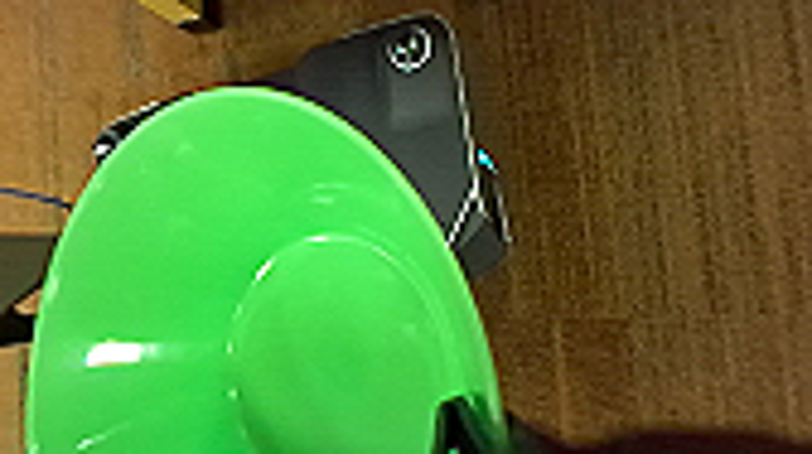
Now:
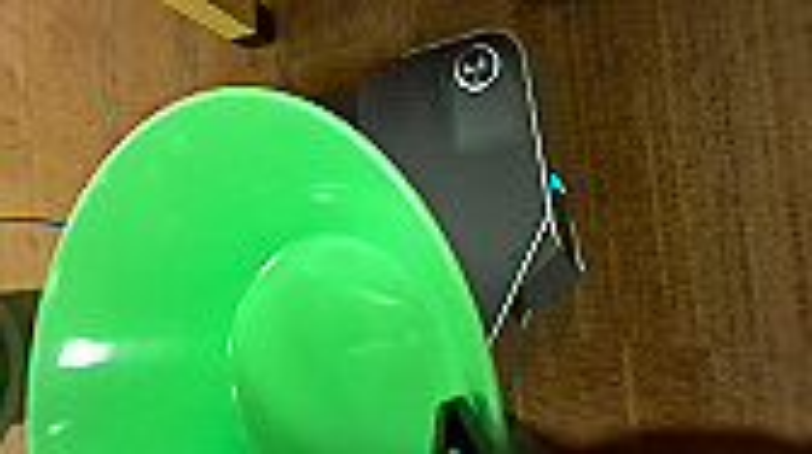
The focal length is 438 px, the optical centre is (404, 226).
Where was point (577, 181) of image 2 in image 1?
[510, 166]
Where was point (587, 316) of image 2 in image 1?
[521, 293]
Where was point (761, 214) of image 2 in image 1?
[672, 195]
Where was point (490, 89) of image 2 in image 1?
[422, 69]
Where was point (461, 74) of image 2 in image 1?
[395, 55]
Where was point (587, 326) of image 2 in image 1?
[521, 302]
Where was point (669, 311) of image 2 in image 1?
[594, 286]
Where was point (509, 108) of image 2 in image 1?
[440, 87]
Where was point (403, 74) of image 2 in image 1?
[343, 55]
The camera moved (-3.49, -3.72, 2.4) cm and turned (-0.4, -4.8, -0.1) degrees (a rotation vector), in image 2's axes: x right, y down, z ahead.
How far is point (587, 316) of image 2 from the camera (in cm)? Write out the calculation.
Match in image 1: (521, 293)
Lens distortion: small
Without the rotation = (521, 293) rotated by (0.4, 4.8, 0.1) degrees = (561, 292)
Disparity in x = 561 - 587 = -26 px
Pixels from centre = 561 - 404 = 157 px
Depth = (focal length * move right - pixels from centre * move ahead) / disparity = (438 * (-3.49) - 157 * 2.4) / (-26) = (-1528.62 - 376.8) / (-26) = -1905.42 / (-26) = 73.3 cm
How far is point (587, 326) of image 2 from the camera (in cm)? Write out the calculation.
Match in image 1: (521, 302)
Lens distortion: small
Without the rotation = (521, 302) rotated by (0.4, 4.8, 0.1) degrees = (561, 301)
Disparity in x = 561 - 587 = -26 px
Pixels from centre = 561 - 404 = 157 px
Depth = (focal length * move right - pixels from centre * move ahead) / disparity = (438 * (-3.49) - 157 * 2.4) / (-26) = (-1528.62 - 376.8) / (-26) = -1905.42 / (-26) = 73.3 cm
